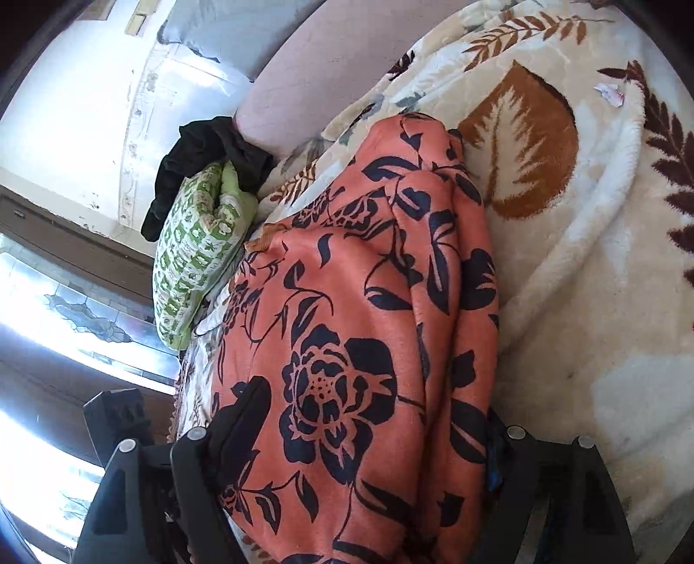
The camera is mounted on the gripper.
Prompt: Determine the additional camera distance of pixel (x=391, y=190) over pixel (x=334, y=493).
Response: about 40 millimeters

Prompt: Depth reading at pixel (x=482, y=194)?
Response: about 131 millimeters

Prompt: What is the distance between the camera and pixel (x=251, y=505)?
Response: about 104 millimeters

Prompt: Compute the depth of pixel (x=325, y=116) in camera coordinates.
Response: about 343 millimeters

